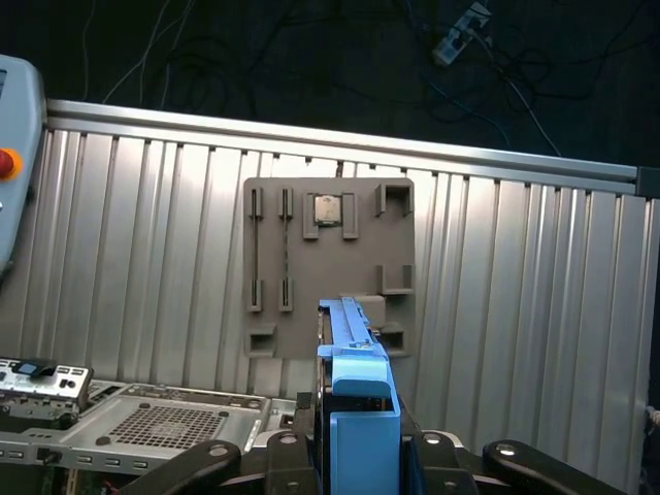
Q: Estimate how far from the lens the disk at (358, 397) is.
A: 120 mm.
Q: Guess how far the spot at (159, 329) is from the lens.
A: 495 mm.
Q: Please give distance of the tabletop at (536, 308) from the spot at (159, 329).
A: 469 mm.
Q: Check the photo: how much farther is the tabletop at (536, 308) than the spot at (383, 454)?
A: 397 mm.
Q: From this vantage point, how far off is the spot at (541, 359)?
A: 508 mm.
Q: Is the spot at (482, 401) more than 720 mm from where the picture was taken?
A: Nope.
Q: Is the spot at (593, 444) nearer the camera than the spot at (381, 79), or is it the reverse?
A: The spot at (593, 444).
